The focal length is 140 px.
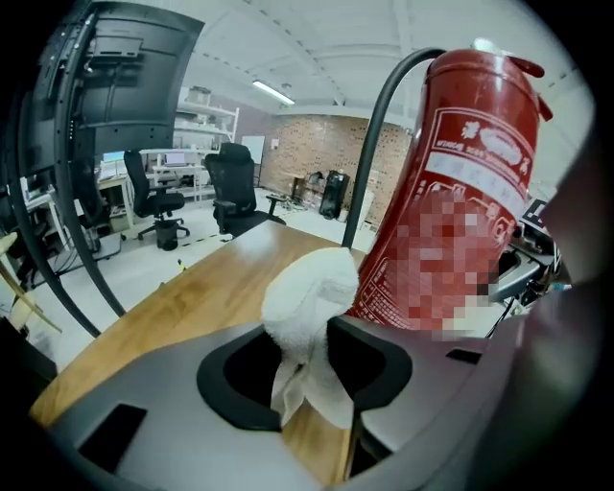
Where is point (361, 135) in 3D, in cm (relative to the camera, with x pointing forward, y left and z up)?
(270.7, -132.9, 237.0)

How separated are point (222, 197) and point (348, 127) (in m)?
3.289

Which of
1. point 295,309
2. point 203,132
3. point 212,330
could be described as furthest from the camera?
point 203,132

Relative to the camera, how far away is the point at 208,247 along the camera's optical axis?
1448mm

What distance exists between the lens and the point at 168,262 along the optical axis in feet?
3.559

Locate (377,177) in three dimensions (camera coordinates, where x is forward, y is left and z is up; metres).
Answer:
(2.850, -1.667, 1.397)

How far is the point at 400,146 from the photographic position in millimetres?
2397

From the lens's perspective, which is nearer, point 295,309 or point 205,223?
point 295,309

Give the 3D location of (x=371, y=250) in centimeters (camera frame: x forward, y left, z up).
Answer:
(13.4, -6.8, -1.0)

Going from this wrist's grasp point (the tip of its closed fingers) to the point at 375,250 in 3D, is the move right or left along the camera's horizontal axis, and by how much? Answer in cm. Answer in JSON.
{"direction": "right", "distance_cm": 6.1}

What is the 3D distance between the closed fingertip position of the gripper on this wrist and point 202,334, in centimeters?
18.7

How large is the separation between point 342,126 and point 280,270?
12.582 feet

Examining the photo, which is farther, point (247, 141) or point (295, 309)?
point (247, 141)

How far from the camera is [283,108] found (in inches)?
127.81

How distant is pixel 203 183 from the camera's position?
271.2cm

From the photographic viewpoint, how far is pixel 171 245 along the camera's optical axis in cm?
121.8

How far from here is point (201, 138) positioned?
2326 mm

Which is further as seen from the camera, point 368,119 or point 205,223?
point 368,119

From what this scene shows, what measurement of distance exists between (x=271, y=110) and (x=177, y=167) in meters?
3.257

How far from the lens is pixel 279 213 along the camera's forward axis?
2.857 meters

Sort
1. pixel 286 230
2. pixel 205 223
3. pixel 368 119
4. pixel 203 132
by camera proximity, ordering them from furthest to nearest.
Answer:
pixel 368 119, pixel 203 132, pixel 205 223, pixel 286 230

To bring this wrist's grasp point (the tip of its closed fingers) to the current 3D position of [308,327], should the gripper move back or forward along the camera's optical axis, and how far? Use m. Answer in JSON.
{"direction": "back", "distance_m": 0.034}

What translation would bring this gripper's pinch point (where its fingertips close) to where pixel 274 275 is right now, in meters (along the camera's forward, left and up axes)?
(0.212, 0.070, -0.026)

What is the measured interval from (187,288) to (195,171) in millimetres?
2830

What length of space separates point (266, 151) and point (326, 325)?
15.992 feet

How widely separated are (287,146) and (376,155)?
2.349 m

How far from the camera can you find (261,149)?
3.804 m
